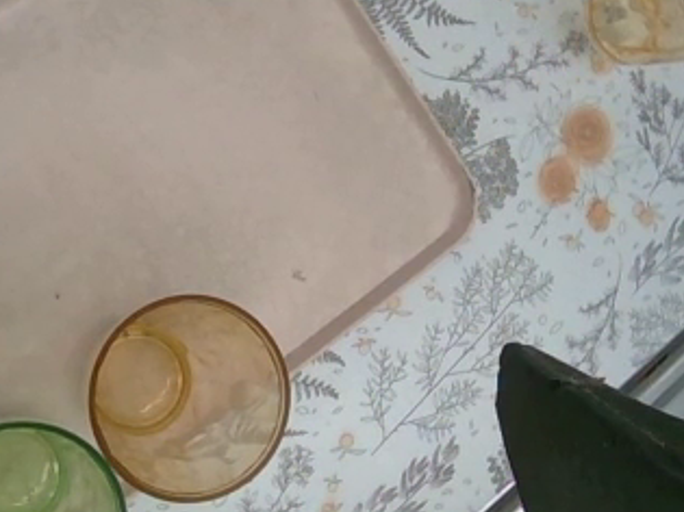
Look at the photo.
I need to know which is nearer the camera, pixel (22, 350) or pixel (198, 315). Answer: pixel (198, 315)
What distance separates pixel (44, 22) from the camera? Answer: 46.3 cm
Estimate the distance between the camera and pixel (541, 96). Answer: 59.1 cm
Can you tell how far pixel (480, 387) is from the camera? Answer: 55.3 cm
Checking: how far is pixel (383, 283) from my camera right now? Answer: 52.9 cm
What distance is pixel (643, 55) from the camera at? Answer: 55.9 cm
